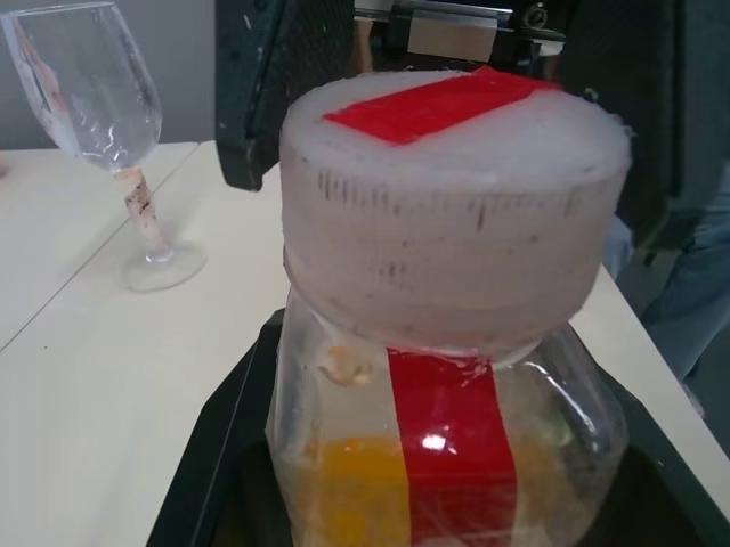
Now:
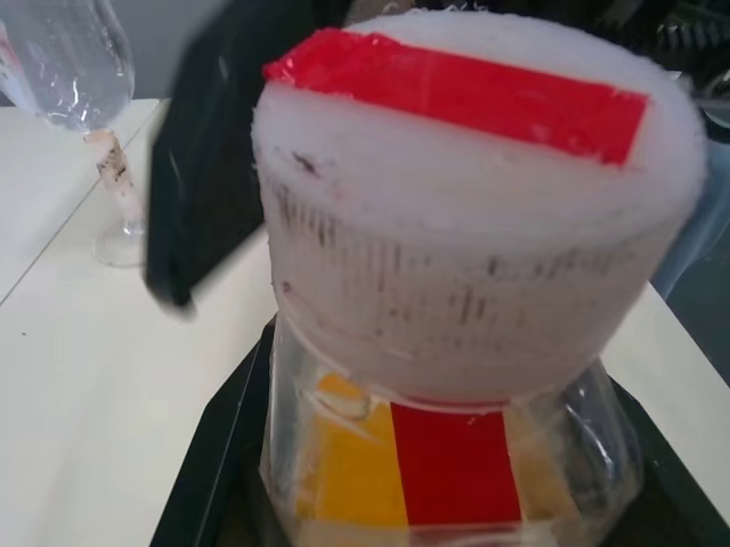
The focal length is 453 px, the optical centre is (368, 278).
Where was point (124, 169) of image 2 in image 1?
[148, 203]
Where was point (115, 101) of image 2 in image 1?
[143, 144]
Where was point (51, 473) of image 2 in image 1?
[53, 474]
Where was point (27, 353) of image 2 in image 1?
[48, 365]
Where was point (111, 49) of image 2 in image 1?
[141, 99]
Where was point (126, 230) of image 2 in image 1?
[147, 259]
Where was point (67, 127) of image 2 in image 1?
[101, 165]
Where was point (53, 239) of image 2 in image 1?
[85, 265]
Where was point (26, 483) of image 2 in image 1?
[30, 482]
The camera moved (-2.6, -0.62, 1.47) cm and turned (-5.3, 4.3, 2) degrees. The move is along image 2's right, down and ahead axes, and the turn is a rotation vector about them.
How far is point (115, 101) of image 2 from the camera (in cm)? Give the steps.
In image 1: (143, 144)
Lens distortion: small
Without the rotation = (143, 144) rotated by (5.3, -4.3, -2) degrees = (85, 99)
Disparity in x = 85 − 115 = -30 px
Pixels from centre = 85 − 368 = -283 px
Depth = (focal length × move right − pixels from centre × move ahead) / disparity = (453 × (-2.6) − (-283) × 1.47) / (-30) = (-1177.8 − (-416.01)) / (-30) = -761.79 / (-30) = 25.4 cm
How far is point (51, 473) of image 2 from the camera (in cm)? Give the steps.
In image 1: (53, 474)
Lens distortion: small
Without the rotation = (53, 474) rotated by (5.3, -4.3, -2) degrees = (19, 447)
Disparity in x = 19 − 51 = -32 px
Pixels from centre = 19 − 368 = -349 px
Depth = (focal length × move right − pixels from centre × move ahead) / disparity = (453 × (-2.6) − (-349) × 1.47) / (-32) = (-1177.8 − (-513.03)) / (-32) = -664.77 / (-32) = 20.8 cm
